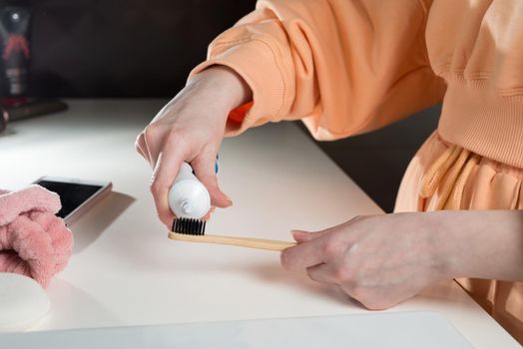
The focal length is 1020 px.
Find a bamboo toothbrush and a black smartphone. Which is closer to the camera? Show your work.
Bamboo toothbrush: pixel (221, 239), depth ~ 83.6 cm
Black smartphone: pixel (75, 194), depth ~ 102.0 cm
Comparison: 83.6 < 102.0
Closer: bamboo toothbrush
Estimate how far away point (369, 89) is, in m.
1.077
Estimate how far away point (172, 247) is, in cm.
92.0
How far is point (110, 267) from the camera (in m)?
0.877
